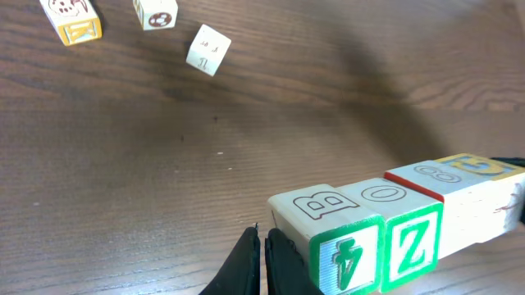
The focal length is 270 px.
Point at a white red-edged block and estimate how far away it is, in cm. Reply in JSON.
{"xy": [439, 183], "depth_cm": 10.9}
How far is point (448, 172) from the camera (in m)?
0.120
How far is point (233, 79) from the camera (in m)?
0.281
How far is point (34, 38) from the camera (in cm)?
21.3
